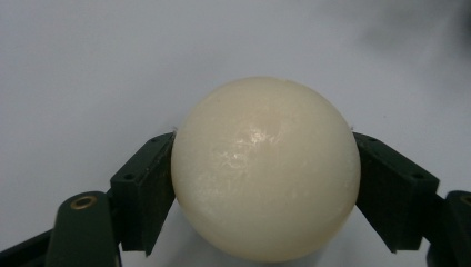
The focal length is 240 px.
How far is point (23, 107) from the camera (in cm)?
14.8
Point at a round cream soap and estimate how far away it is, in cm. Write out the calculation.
Location: (266, 158)
Edges: (171, 169), (359, 169)
Apparent span = 359 - 171 = 188 px
True span: about 6.0 cm
Distance from the camera = focal length * true span / apparent span = 240 * 6.0 / 188 = 7.7 cm
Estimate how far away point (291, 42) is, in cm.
17.5
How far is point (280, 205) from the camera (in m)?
0.067
